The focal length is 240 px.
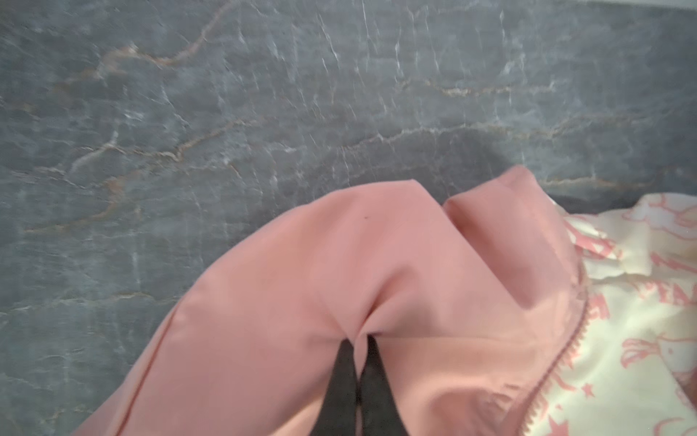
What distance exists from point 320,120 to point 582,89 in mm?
183

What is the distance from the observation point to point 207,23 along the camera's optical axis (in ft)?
0.590

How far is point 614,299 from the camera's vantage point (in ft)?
0.406

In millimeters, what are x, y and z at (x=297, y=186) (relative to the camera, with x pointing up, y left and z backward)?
(18, 38, -168)

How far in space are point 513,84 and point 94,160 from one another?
299mm

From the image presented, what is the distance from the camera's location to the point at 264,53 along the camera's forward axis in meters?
0.177

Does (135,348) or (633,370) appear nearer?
(633,370)

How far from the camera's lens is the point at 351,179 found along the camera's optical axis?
0.549 ft

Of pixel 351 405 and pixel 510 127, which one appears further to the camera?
pixel 510 127

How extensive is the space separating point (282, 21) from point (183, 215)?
147 millimetres

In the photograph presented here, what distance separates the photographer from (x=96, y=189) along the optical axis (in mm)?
171

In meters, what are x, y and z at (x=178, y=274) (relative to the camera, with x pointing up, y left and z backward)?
(-0.038, 0.117, -0.164)

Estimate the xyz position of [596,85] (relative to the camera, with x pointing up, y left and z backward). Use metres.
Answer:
(0.083, -0.170, -0.170)

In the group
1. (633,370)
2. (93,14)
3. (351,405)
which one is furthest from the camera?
(93,14)

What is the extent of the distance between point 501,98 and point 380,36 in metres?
0.094

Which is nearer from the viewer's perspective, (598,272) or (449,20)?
(598,272)

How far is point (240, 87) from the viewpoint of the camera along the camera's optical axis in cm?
17.5

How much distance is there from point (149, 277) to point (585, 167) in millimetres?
301

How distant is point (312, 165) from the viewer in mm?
169

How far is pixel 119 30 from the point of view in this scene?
18.1 cm

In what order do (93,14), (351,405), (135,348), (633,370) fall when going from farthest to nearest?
(93,14)
(135,348)
(633,370)
(351,405)

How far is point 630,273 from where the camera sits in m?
0.129

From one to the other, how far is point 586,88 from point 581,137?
34 mm
